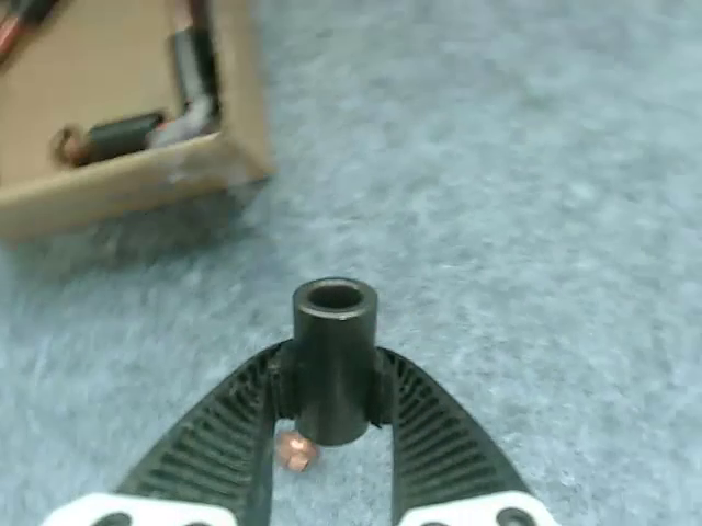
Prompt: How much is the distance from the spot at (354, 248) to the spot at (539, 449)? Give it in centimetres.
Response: approximately 11.0 centimetres

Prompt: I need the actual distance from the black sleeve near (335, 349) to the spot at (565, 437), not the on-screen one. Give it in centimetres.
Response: approximately 13.4 centimetres

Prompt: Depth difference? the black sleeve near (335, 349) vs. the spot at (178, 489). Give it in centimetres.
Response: approximately 2.3 centimetres

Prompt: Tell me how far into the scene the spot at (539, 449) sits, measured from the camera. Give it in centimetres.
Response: approximately 19.5 centimetres

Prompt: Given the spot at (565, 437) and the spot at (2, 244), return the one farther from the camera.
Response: the spot at (2, 244)

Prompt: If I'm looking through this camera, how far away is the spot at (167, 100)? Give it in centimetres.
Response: approximately 24.1 centimetres

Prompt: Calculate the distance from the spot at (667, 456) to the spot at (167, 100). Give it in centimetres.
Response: approximately 26.4 centimetres

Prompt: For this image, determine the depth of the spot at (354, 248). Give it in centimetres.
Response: approximately 21.7 centimetres

